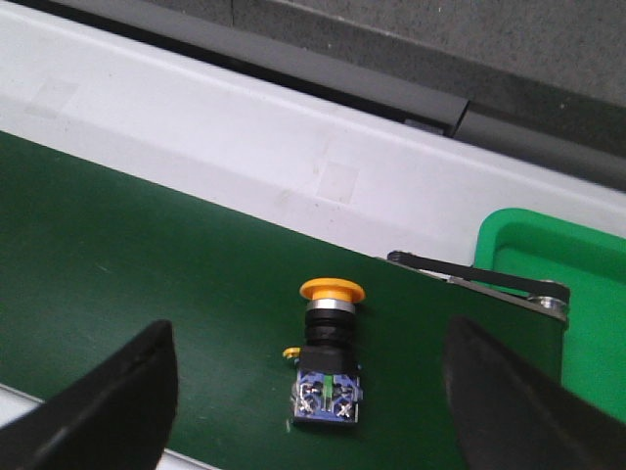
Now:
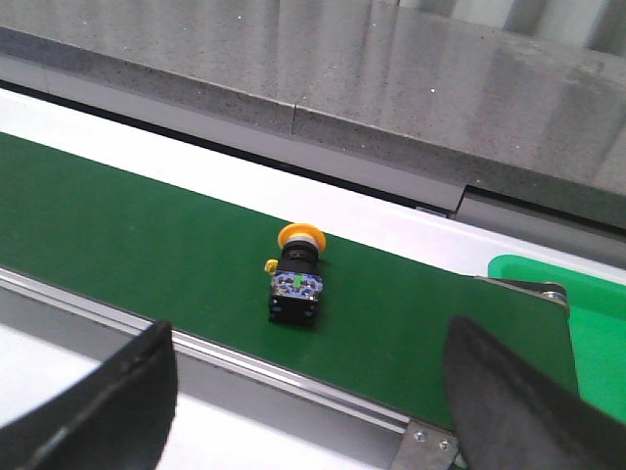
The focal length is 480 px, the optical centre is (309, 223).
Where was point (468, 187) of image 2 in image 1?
[472, 99]
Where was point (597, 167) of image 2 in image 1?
out of view
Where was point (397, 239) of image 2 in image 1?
[372, 176]
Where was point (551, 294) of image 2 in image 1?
[548, 302]
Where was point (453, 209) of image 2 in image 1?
[451, 123]
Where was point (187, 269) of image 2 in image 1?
[62, 295]
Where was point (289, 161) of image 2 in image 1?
[238, 56]
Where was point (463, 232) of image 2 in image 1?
[459, 158]
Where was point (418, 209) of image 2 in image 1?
[407, 123]
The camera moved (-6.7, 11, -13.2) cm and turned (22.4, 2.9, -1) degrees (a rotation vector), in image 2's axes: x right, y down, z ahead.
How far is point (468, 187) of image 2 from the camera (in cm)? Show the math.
In image 1: (472, 99)
Lens distortion: small
Corrected for the turn = (472, 99) rotated by (-22.4, -2.9, 1) degrees = (442, 293)
Disparity in y = 293 - 187 = 106 px
Pixels from centre = 293 - 223 = 70 px
Depth = (focal length * move down - pixels from centre * move ahead) / disparity = (480 * 11 - 70 * (-13.2)) / 106 = (5280 - (-924)) / 106 = 6204 / 106 = 58.5 cm
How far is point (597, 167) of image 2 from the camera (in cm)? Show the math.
In image 1: out of view, so can't triangulate
Depth ~ 55.7 cm
